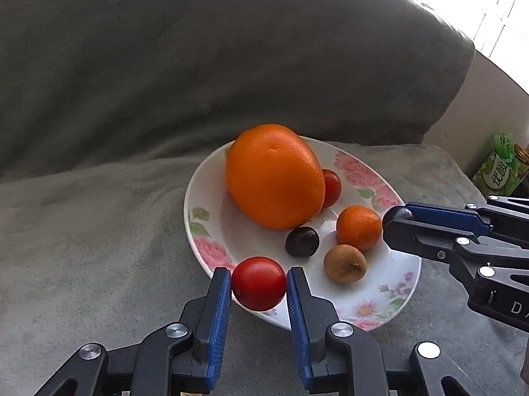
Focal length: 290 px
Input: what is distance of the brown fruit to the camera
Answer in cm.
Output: around 18.2 centimetres
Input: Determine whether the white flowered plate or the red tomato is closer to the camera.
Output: the red tomato
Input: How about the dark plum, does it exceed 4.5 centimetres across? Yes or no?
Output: no
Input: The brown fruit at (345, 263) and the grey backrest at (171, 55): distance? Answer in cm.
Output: around 20.8 centimetres
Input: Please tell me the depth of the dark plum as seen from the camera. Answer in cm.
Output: around 19.5 centimetres
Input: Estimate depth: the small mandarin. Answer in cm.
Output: around 20.1 centimetres
